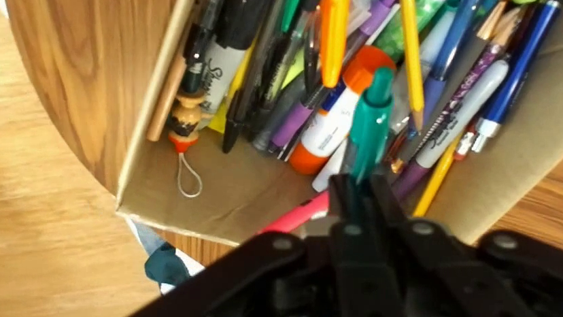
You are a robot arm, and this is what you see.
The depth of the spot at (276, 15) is 9.6 inches.
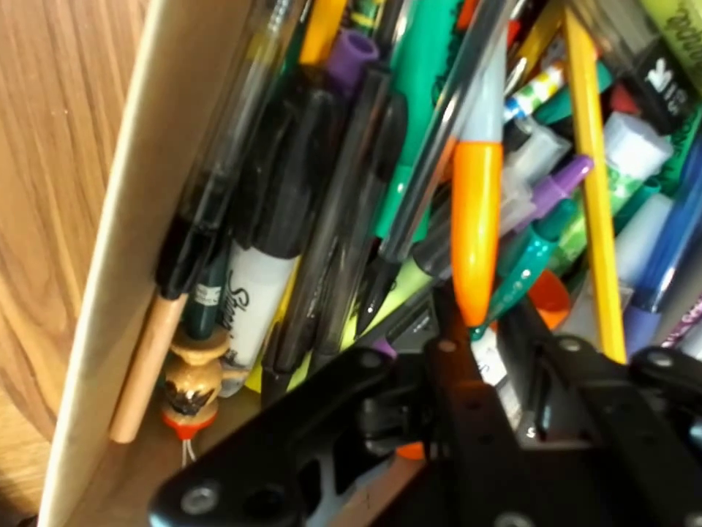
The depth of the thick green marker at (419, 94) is 5.3 inches.
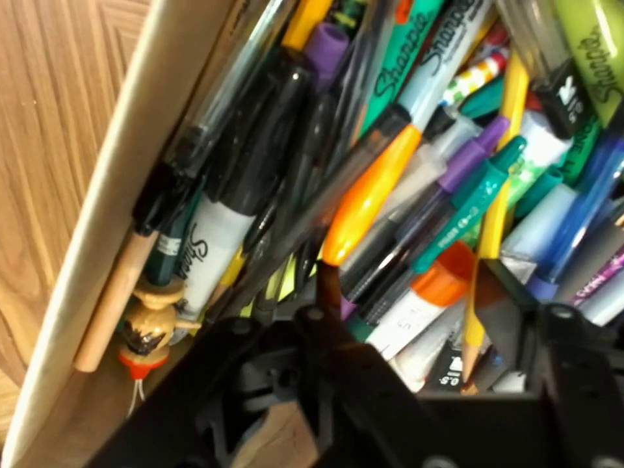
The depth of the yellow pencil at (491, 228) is 6.4 inches.
